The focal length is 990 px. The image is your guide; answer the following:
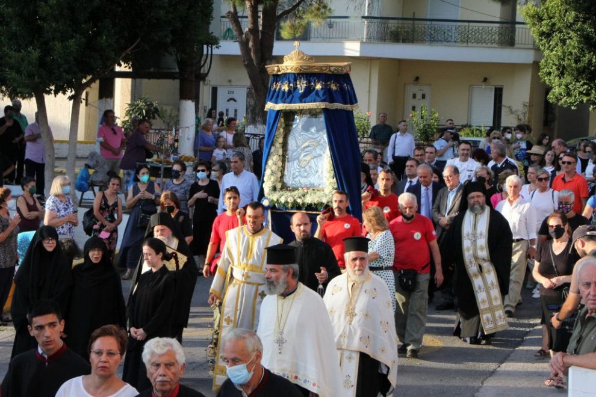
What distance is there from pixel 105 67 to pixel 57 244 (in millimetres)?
7851

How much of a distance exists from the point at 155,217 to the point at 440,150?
37.4ft

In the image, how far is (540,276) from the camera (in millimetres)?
10039

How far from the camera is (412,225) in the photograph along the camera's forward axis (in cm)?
1070

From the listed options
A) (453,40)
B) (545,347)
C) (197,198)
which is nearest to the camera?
(545,347)

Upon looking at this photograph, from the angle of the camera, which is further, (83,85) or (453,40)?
(453,40)

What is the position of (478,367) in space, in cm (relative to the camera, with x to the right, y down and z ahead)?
(189, 177, 1032)

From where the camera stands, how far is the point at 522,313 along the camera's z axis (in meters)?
12.8

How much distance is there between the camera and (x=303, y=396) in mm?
6672

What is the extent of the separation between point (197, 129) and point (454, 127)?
24.6 feet

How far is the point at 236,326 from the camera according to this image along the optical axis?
9.41m

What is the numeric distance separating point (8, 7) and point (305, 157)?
6.16 m

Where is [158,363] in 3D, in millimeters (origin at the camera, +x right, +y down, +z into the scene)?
(-840, 993, 5941)

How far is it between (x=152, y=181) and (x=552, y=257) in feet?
20.8

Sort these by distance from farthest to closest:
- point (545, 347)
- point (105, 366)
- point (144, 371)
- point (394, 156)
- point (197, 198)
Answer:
point (394, 156)
point (197, 198)
point (545, 347)
point (144, 371)
point (105, 366)

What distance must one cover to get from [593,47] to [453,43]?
38.0 feet

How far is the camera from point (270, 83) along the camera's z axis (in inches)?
510

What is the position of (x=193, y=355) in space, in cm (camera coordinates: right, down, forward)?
(-111, 167, 1048)

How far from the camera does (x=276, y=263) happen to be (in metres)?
7.11

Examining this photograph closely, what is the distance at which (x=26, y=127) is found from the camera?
19281mm

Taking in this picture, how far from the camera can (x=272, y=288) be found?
7.11m

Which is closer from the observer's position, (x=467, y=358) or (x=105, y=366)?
(x=105, y=366)

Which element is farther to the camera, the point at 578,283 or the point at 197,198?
the point at 197,198
